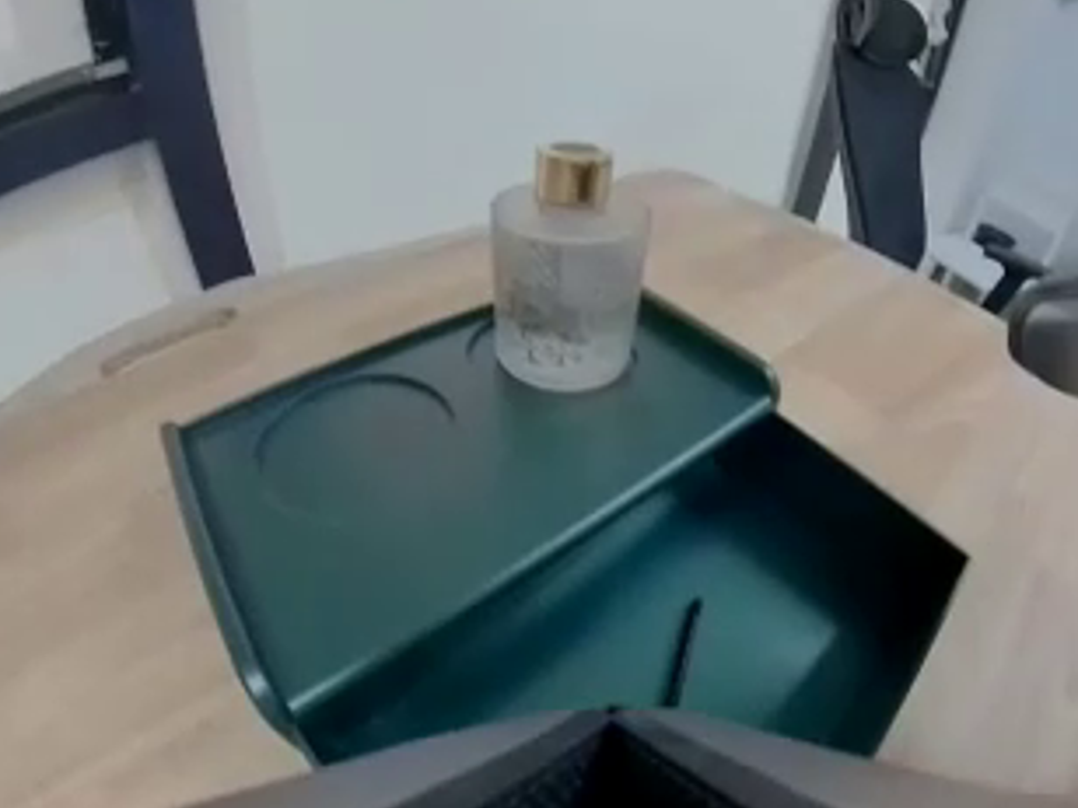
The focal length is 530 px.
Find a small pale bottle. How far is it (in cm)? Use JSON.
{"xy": [568, 250], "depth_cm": 18.8}
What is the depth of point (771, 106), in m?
1.255
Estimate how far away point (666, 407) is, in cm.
22.7
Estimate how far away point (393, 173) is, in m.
0.744
